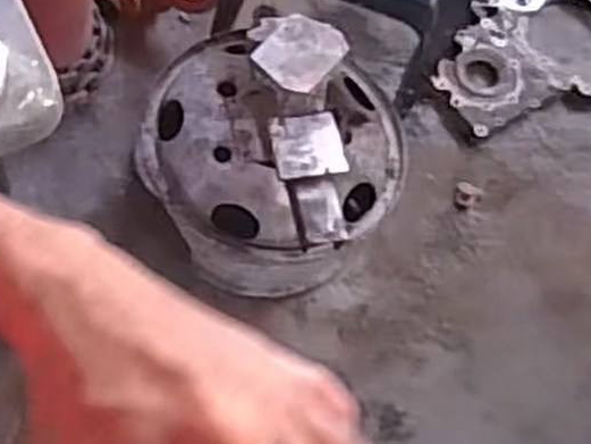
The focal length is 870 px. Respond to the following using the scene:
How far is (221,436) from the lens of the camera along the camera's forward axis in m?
0.298

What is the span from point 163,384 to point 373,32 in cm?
171.9

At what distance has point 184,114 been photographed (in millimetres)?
1508

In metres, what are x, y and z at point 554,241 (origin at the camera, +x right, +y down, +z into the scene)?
(0.462, 0.029, 1.828)

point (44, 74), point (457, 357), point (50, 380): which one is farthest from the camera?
point (457, 357)

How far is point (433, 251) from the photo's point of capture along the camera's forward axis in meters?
1.754

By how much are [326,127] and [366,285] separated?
15.97 inches

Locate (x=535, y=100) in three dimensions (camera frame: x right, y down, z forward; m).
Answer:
(0.472, -0.256, 1.963)

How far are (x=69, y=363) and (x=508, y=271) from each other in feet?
5.056

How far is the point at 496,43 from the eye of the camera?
1.967 m

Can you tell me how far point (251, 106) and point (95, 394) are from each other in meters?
1.233

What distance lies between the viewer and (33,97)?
0.872m

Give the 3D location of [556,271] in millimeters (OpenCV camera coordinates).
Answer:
(457, 85, 1801)

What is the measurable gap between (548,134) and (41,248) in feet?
5.658

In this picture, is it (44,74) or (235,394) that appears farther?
(44,74)

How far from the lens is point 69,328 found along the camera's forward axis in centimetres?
31.2

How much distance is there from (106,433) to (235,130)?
120.7 cm

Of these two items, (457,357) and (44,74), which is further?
(457,357)

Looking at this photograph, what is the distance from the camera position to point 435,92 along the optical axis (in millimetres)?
1885

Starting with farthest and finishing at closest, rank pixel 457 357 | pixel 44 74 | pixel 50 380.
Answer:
pixel 457 357
pixel 44 74
pixel 50 380

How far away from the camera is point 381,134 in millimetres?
1573

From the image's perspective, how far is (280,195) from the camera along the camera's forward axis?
148.0cm
